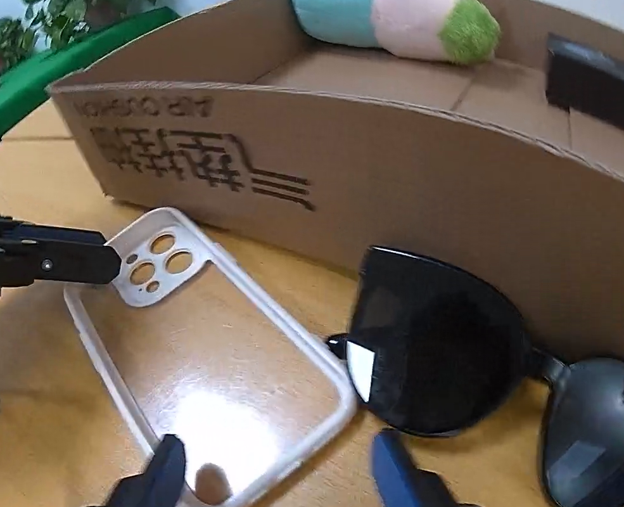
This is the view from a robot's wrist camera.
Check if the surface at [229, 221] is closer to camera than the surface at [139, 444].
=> No
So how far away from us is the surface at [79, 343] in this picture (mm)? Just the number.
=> 165
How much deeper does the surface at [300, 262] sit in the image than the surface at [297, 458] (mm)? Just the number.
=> 57
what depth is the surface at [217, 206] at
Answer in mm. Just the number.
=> 167
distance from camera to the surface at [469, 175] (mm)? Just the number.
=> 86
